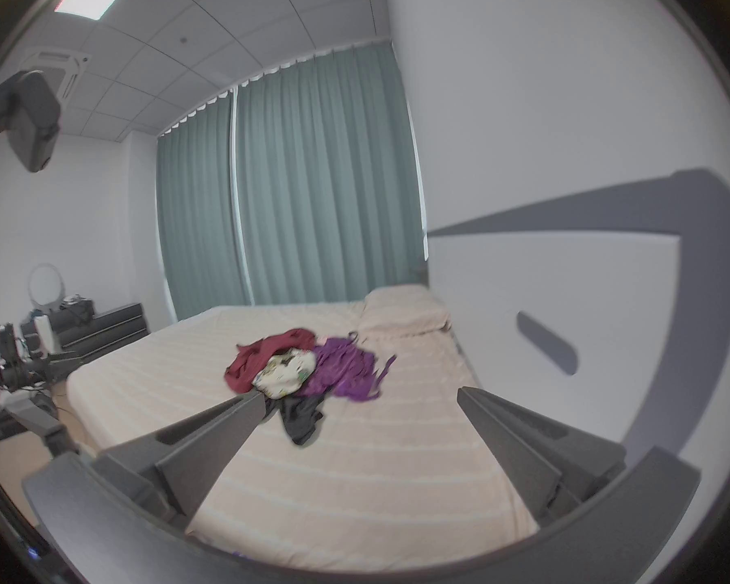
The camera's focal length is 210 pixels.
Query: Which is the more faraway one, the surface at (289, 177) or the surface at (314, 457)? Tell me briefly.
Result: Looks like the surface at (289, 177).
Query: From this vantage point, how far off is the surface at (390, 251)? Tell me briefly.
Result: 5.9 feet, roughly.
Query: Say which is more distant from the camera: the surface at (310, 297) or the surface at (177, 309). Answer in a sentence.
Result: The surface at (177, 309) is the more distant one.
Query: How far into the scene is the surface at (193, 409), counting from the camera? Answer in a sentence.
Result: The surface at (193, 409) sits about 1.6 feet away.
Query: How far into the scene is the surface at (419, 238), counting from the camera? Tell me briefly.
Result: Maybe 5.7 feet.
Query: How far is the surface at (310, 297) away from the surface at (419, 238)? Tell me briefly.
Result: approx 3.8 feet
